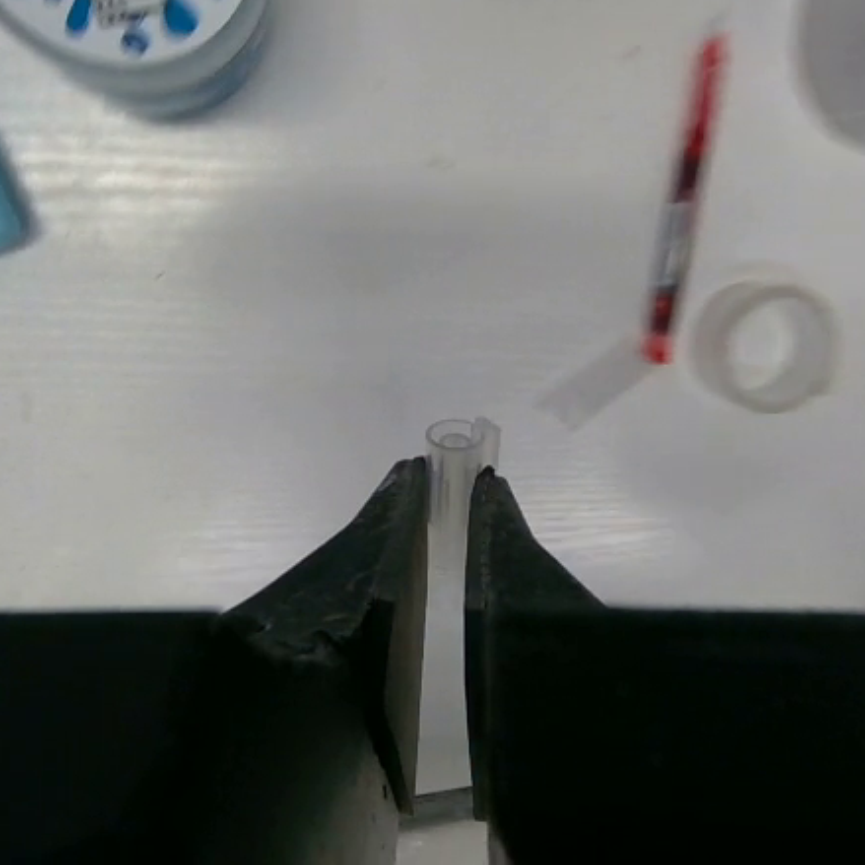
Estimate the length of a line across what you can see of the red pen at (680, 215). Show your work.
Actual size ≈ 12.0 cm
Edge pixels: (654, 361), (715, 25)
Size in pixels = √((715 - 654)² + (361 - 25)²) = 341 px
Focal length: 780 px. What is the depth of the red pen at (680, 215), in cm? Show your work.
Depth = focal length · actual size / size in pixels = 780 · 12.0 / 341 = 27.4 cm
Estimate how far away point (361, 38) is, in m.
0.24
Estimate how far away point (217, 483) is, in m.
0.26
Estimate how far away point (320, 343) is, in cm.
25.5
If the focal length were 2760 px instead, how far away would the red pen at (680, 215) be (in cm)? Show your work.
Depth = focal length · actual size / size in pixels = 2760 · 12.0 / 341 = 97.1 cm
